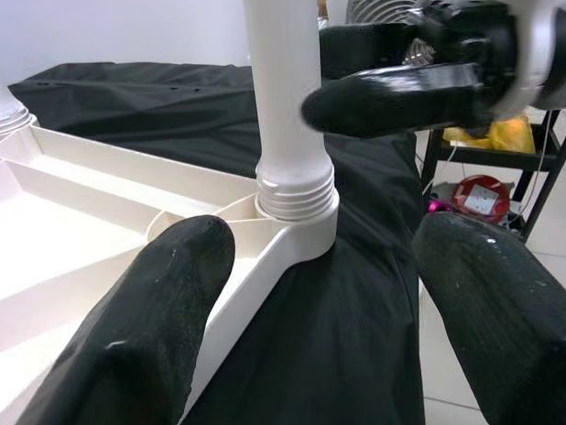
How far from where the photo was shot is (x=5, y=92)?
34.4 centimetres

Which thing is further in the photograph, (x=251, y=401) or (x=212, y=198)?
(x=212, y=198)

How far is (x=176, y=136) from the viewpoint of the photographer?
1.256ft

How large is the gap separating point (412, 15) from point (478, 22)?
5.5 centimetres

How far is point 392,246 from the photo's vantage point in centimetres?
25.1

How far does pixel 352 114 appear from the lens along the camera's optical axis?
0.13m

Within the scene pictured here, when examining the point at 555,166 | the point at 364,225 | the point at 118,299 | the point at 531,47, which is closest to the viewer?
the point at 118,299

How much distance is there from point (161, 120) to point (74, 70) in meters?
0.29

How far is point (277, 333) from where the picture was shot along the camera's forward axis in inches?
8.03

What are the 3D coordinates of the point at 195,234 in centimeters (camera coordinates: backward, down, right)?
(-8.5, 0.5, -2.0)

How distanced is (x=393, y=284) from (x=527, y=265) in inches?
6.54

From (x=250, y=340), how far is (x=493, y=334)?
15.4cm

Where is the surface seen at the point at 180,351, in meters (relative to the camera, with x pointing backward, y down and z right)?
(-0.066, 0.025, -0.018)

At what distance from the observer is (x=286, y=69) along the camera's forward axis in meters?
0.18

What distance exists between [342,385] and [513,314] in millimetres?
140

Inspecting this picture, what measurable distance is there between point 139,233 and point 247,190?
84mm

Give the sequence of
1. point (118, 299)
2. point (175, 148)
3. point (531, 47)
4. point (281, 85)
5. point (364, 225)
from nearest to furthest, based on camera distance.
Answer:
point (118, 299), point (531, 47), point (281, 85), point (364, 225), point (175, 148)

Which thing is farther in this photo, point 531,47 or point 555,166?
point 555,166

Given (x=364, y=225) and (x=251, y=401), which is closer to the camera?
(x=251, y=401)

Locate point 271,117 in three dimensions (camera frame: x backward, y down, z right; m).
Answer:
(-0.198, -0.051, -0.006)

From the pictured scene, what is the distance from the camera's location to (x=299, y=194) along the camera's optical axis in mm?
216

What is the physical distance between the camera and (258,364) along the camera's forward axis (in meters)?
0.19

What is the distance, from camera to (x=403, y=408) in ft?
0.58
